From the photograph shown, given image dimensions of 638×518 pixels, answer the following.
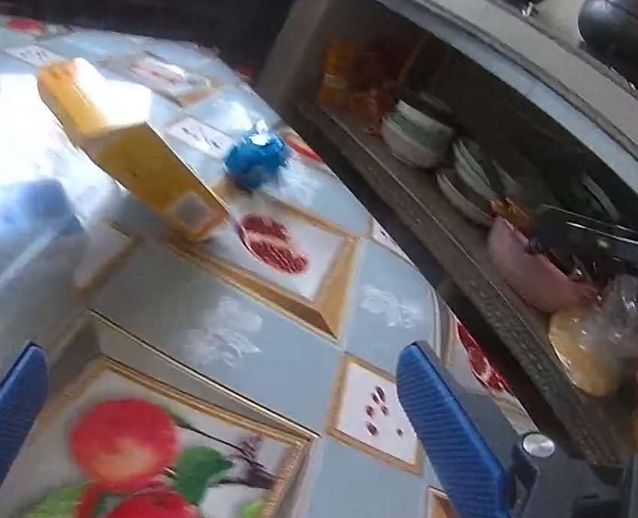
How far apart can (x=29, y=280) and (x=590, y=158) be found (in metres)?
1.155

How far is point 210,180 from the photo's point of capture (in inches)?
14.08

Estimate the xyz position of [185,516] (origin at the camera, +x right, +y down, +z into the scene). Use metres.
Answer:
(-0.048, 0.104, 0.159)

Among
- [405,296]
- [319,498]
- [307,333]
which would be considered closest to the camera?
[319,498]

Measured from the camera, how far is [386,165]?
987 millimetres

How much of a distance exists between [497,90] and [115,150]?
1.280 metres

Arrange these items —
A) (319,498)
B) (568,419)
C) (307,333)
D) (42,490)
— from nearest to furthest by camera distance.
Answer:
(42,490) → (319,498) → (307,333) → (568,419)

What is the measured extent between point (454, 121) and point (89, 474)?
105.4 cm

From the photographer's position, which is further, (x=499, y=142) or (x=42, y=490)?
(x=499, y=142)

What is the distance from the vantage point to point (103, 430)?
6.57 inches

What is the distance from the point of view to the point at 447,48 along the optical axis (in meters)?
1.303

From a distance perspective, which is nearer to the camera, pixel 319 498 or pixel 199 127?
pixel 319 498

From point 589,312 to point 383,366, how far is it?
608 millimetres

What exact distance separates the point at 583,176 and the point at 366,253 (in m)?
0.833

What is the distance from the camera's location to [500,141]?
119.7 cm

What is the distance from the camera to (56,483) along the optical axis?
0.139 meters

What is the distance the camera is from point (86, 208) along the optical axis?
25.8 cm

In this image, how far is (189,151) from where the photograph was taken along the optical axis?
0.376m

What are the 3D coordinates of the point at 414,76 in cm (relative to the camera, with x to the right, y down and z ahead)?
(30.3, -53.2, 128.8)

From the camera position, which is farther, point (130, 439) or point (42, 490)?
point (130, 439)

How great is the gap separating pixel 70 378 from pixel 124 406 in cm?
2.7

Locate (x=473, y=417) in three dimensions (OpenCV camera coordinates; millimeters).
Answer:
(35, 34, 92)

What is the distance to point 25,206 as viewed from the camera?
0.513ft
